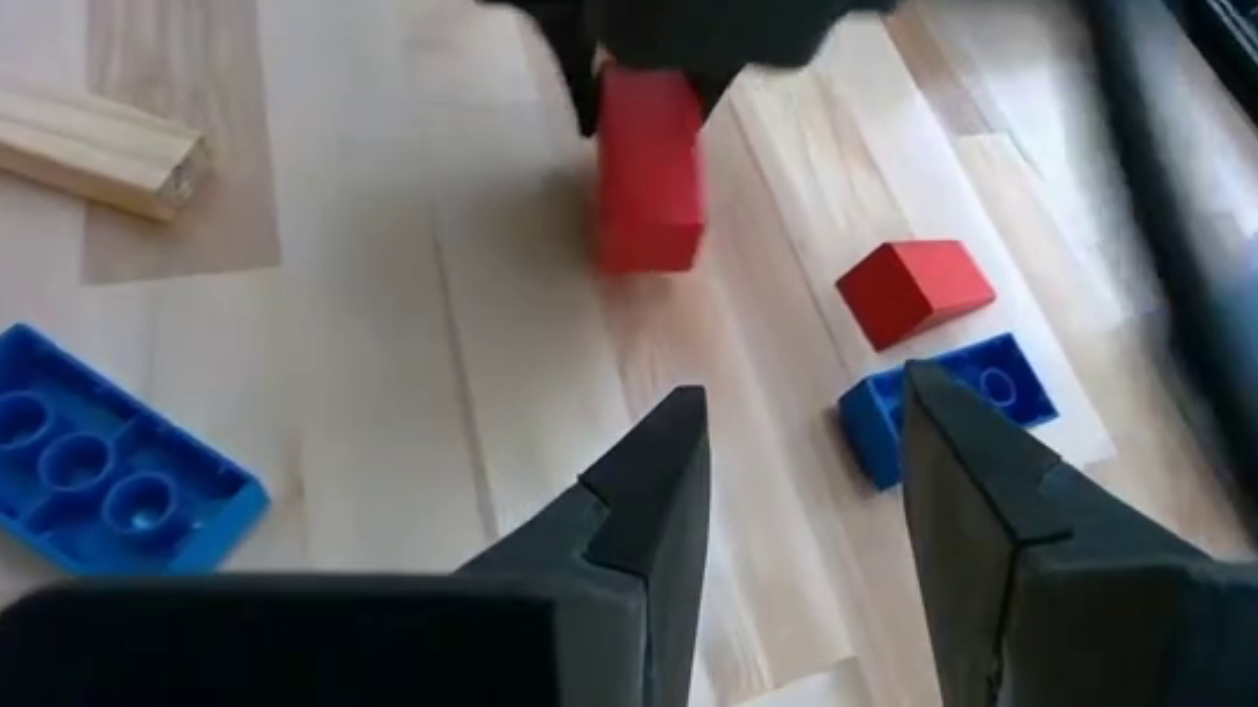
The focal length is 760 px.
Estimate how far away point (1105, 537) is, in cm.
6.3
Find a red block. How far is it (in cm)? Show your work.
Pixel: (916, 285)
Edges: (896, 244), (931, 325)
Apparent span = √((931 − 896)² + (325 − 244)²) = 88 px
Actual span ≈ 3.0 cm
Depth = focal length × actual span ÷ apparent span = 760 × 3.0 ÷ 88 = 25.9 cm
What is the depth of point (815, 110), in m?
0.315
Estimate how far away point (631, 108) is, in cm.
23.0
